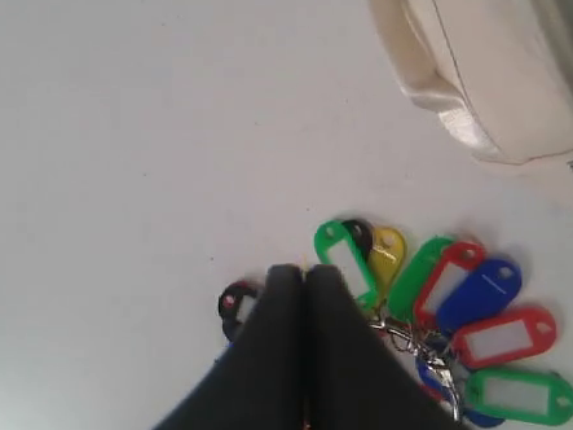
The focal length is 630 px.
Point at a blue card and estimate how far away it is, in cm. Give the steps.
Location: (490, 288)
Opposite edges: (445, 332), (514, 263)
Apparent size = √((514 - 445)² + (332 - 263)²) = 98 px
Real size ≈ 4.6 cm
Depth = focal length · real size / apparent size = 630 · 4.6 / 98 = 29.6 cm
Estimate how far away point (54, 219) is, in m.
0.40
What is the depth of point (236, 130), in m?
0.35
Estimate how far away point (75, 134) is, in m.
0.39
